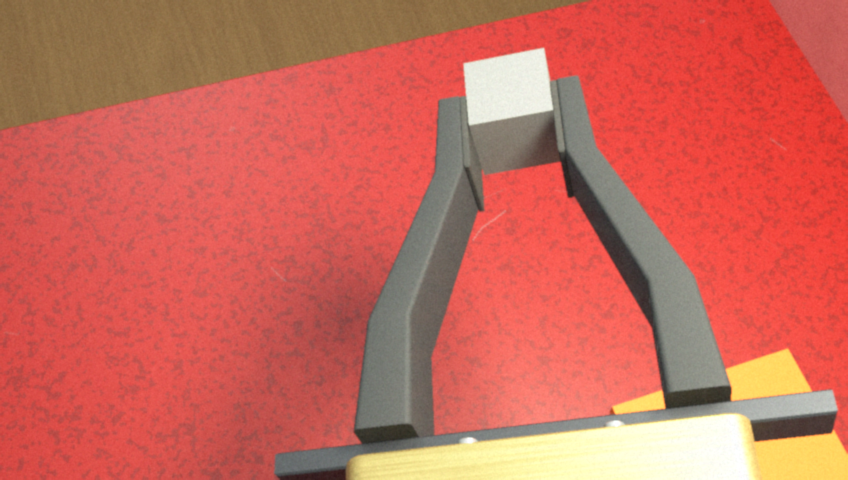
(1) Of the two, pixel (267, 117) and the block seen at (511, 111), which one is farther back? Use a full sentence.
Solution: Between pixel (267, 117) and the block seen at (511, 111), the greater distance from the camera belongs to pixel (267, 117).
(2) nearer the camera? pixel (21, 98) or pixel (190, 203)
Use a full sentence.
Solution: The nearer to the camera, of pixel (21, 98) and pixel (190, 203), is pixel (190, 203).
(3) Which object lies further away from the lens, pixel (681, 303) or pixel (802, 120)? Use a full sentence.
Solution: Of pixel (681, 303) and pixel (802, 120), the camera is farther from pixel (802, 120).
